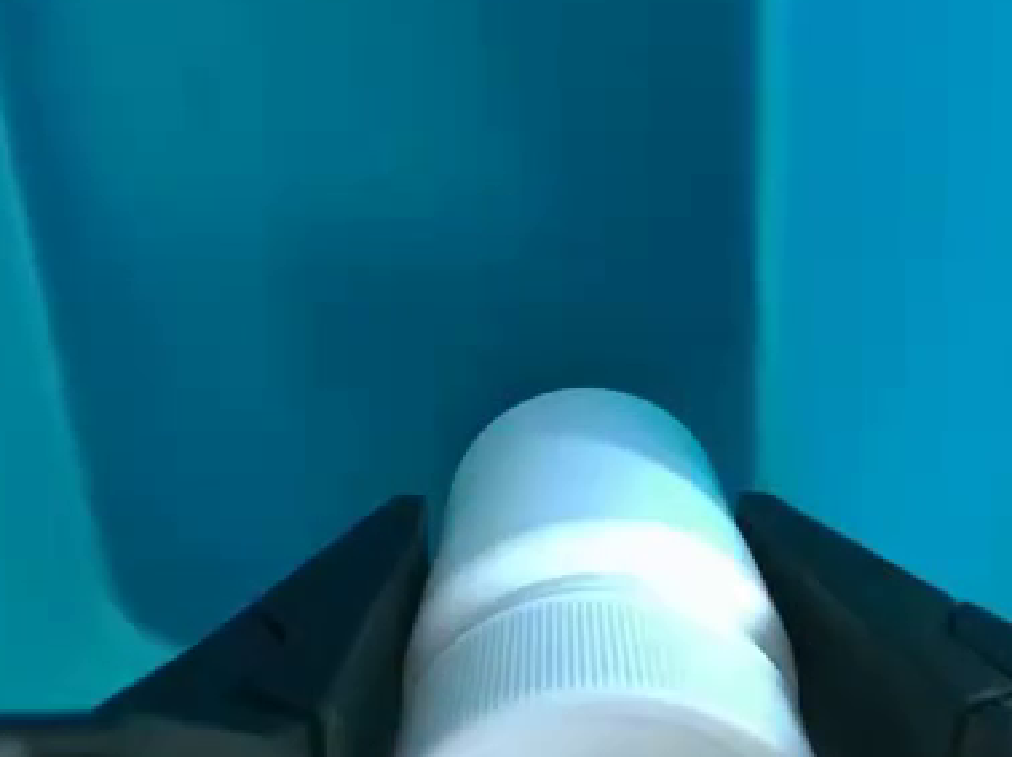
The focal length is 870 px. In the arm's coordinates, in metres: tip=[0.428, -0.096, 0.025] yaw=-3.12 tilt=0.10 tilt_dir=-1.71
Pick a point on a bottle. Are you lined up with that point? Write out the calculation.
Bottle: at (587, 640)
Where the gripper would land: (598, 541)
Gap right in the picture ≈ -0.005 m
Gap up in the picture ≈ 0.011 m, after correcting for the viewing angle (in raw pixels, the point is below the landing spot)
Picture right, in the arm's axes = (cos(yaw), sin(yaw)) = (cos(-3.12), sin(-3.12)) = (-1.000, -0.022)
Picture up, in the arm's axes = (-sin(yaw), cos(yaw)) = (0.022, -1.000)
Move = gap right × picture right + gap up × picture up = -0.005 × (-1.000, -0.022) + 0.011 × (0.022, -1.000) = (0.005, -0.011) m
Target = tip + move = (0.428, -0.096) + (0.005, -0.011) = (0.433, -0.107) m
Distance to move = √(0.005² + (-0.011)²) = 0.012 m
Lined up (within 0.02 m)? 0.012 < 0.02, so yes
